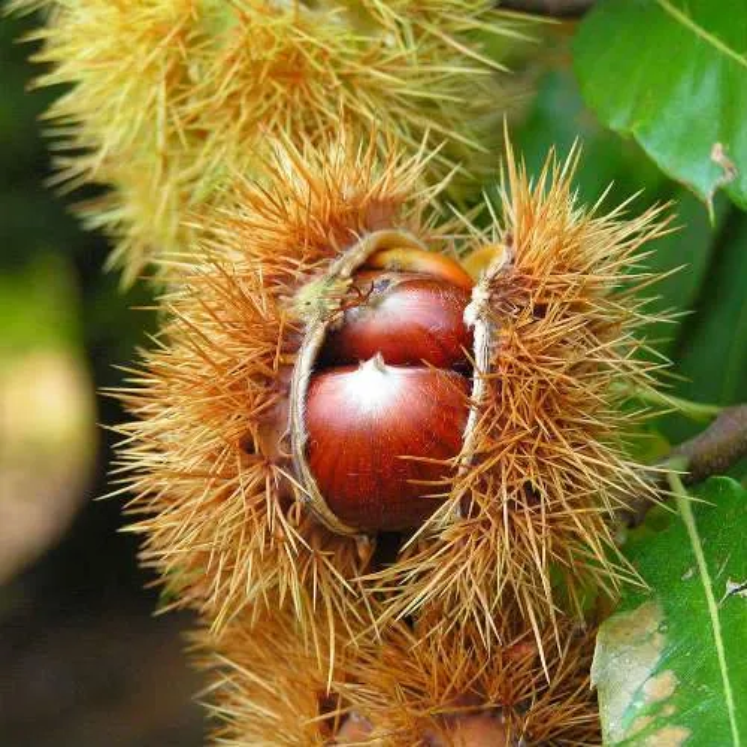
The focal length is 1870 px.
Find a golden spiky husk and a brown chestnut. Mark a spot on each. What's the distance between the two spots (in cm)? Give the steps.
Golden spiky husk: at (504, 462), depth ≈ 27.0 cm
Brown chestnut: at (384, 439), depth ≈ 27.2 cm
Gap in the image plane ≈ 1.8 cm
Depth gap = 27.2 - 27.0 = 0.2 cm
Distance = √(gap in the image plane² + depth gap²) = √(1.8² + 0.2²) = 1.8 cm
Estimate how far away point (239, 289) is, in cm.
28.3
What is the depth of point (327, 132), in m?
0.323
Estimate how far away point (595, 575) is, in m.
0.286
